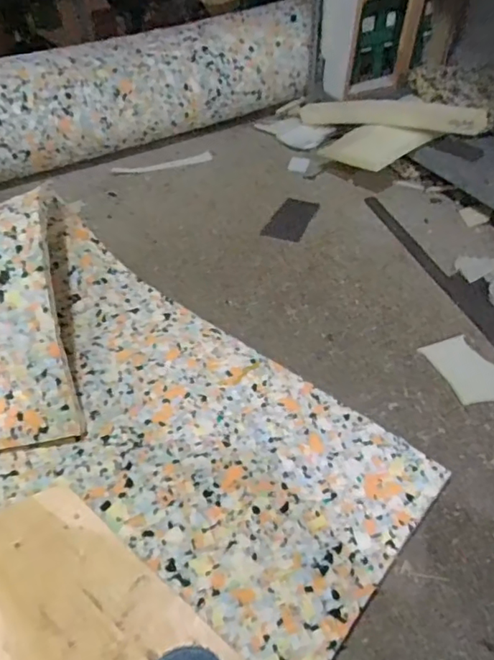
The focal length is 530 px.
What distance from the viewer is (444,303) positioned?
1.19 metres

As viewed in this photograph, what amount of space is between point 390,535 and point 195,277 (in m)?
0.72

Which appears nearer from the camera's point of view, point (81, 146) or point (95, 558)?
point (95, 558)

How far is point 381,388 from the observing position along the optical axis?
103.2 cm

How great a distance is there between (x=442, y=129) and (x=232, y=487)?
42.87 inches

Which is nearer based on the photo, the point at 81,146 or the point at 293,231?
the point at 293,231

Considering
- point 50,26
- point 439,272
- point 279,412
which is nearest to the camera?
point 279,412

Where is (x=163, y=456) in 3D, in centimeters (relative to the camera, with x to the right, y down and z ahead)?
(-14.1, 21.4, 90.5)

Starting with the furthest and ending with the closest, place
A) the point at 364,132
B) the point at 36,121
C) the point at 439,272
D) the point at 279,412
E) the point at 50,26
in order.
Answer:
the point at 50,26
the point at 364,132
the point at 36,121
the point at 439,272
the point at 279,412

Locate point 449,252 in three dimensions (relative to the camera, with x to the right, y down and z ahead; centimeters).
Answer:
(53.3, -20.3, 139.1)

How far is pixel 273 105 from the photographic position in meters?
1.76

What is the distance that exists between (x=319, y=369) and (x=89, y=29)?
1.79 meters

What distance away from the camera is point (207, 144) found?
171.1 centimetres

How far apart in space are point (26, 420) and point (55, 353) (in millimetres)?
123

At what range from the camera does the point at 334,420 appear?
949 millimetres

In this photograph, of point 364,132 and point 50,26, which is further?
point 50,26

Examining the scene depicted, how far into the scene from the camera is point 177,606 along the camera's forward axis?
28.69 inches

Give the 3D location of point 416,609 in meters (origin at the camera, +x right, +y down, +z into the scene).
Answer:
(0.242, 0.399, 0.767)

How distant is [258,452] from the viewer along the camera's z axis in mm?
909

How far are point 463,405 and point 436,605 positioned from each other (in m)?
0.38

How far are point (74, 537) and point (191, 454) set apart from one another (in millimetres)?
217

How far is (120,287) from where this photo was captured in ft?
3.89

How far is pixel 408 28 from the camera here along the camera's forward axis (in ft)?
5.24
